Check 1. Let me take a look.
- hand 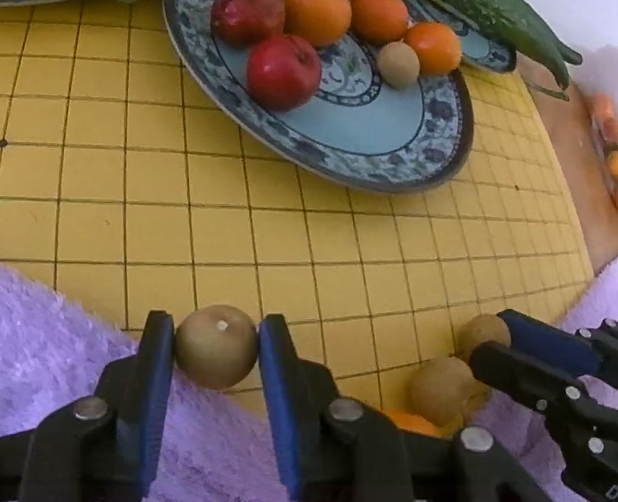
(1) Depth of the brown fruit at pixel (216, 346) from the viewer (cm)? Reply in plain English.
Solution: Looks like 11.0 cm.
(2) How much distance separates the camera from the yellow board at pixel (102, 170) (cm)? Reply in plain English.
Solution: The depth is 14.0 cm.
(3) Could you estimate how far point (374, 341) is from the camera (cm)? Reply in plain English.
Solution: Estimated at 17.3 cm.
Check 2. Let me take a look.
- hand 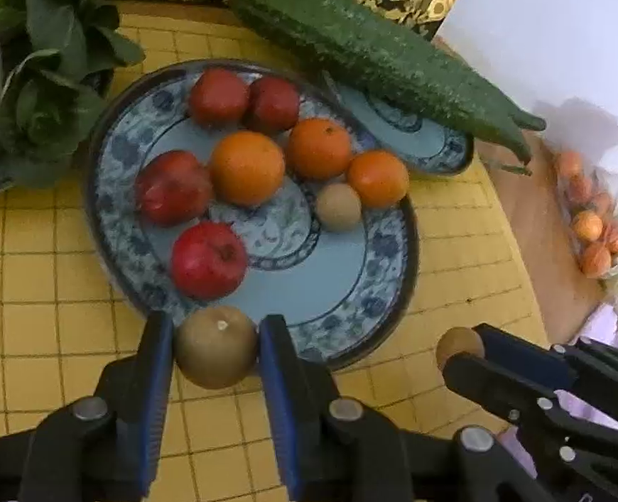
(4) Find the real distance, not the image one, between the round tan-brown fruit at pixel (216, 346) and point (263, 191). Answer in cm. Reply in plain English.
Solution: That's roughly 10.1 cm.
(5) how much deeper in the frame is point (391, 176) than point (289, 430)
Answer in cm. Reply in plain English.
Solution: Approximately 14.6 cm.
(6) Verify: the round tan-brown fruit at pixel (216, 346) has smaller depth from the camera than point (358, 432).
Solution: no
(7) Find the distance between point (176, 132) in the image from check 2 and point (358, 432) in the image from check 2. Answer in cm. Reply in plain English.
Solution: It's about 17.9 cm.
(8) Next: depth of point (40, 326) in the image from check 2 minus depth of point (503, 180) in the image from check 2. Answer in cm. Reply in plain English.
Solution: Just about -22.3 cm.
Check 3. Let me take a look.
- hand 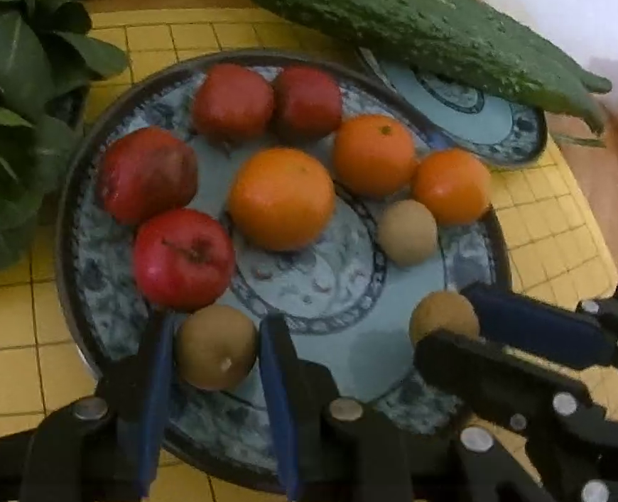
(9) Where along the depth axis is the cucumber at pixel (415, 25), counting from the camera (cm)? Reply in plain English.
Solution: Its depth is about 18.8 cm.
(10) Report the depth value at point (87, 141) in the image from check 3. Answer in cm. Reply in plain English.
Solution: Depth: 13.2 cm.
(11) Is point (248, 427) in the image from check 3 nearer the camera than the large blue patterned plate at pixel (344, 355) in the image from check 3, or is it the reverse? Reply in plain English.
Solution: Looks like point (248, 427) in the image from check 3.
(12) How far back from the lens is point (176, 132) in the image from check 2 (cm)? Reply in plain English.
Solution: I'd estimate 20.8 cm.
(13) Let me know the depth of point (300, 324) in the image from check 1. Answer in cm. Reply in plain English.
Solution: Estimated at 15.9 cm.
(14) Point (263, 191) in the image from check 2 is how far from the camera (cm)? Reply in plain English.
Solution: I'd estimate 19.6 cm.
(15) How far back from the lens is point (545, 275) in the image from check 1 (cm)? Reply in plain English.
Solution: 25.0 cm, roughly.
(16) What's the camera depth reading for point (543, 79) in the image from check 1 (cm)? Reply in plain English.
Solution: Estimated at 37.3 cm.
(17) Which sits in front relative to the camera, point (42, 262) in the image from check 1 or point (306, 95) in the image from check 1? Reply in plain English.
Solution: Closer: point (42, 262) in the image from check 1
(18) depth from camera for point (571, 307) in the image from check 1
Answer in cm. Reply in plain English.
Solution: That's 25.5 cm.
